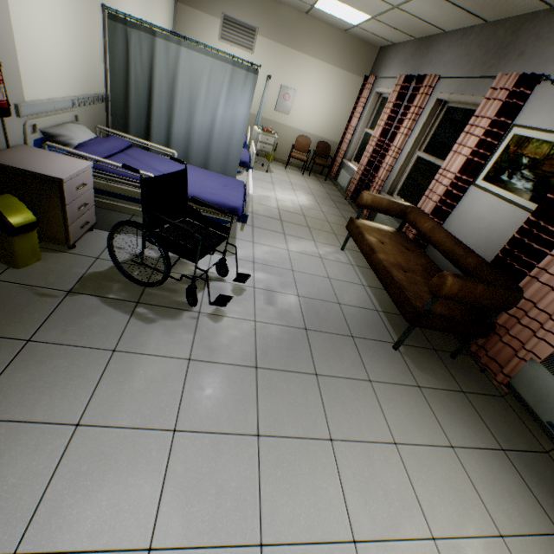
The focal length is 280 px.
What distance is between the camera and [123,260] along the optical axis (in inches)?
105

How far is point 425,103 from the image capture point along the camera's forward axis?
4.59 meters

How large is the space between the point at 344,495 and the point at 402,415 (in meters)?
0.86

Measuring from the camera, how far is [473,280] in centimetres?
231

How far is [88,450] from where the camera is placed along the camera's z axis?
1.42 meters

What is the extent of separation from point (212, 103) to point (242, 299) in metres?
2.82

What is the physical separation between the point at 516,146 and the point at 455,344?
2.31m

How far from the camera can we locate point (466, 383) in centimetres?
272

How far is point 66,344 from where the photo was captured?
183 centimetres

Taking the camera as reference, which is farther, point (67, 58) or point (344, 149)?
point (344, 149)

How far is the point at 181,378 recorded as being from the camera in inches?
73.8

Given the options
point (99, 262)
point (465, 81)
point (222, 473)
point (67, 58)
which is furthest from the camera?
point (465, 81)

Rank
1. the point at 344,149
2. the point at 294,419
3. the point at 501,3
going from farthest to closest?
the point at 344,149 → the point at 501,3 → the point at 294,419

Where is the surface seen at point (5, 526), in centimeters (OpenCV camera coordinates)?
(-111, 102, 113)

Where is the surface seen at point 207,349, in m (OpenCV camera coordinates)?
(-0.54, 0.56, 2.13)

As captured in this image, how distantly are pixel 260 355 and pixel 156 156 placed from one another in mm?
2757

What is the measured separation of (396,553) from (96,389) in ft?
6.18

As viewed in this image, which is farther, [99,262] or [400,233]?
[400,233]

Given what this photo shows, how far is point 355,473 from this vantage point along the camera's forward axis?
172 centimetres

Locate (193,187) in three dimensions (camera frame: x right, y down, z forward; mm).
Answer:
(-906, -972, 3006)

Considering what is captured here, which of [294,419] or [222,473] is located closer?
[222,473]

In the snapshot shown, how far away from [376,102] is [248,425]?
7.67 meters

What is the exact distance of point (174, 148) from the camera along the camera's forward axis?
13.1 ft
